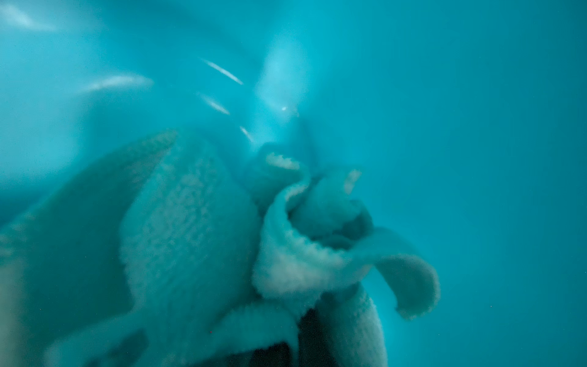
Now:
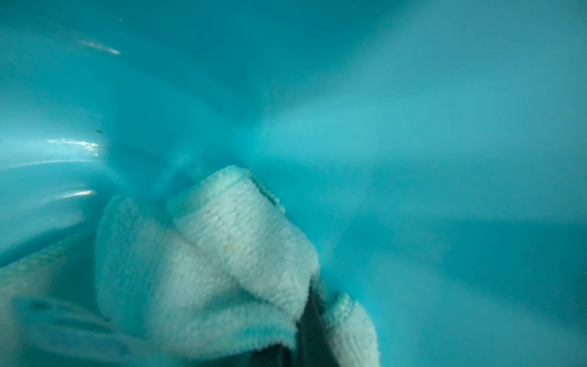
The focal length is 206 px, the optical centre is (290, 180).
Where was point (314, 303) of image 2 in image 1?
moved
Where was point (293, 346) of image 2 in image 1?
moved
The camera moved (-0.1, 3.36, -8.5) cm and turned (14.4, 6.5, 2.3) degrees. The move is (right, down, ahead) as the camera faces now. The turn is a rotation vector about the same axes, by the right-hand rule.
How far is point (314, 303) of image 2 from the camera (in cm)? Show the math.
Same point in image 1: it moved, so can't triangulate
Estimated depth ≈ 7.4 cm
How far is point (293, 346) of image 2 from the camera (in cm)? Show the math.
Same point in image 1: it moved, so can't triangulate
Estimated depth ≈ 6.1 cm
